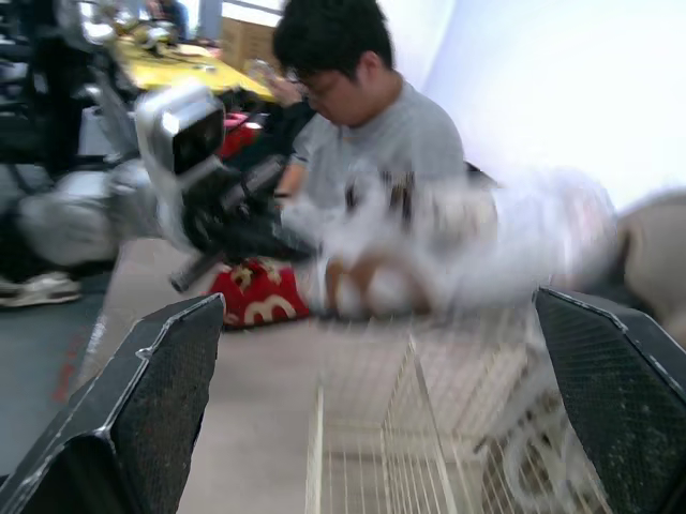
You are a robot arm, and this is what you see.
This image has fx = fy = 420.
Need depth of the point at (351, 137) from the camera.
0.910 m

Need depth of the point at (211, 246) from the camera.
0.293 m

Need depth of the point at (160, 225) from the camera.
0.331 m

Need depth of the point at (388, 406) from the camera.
0.400 m

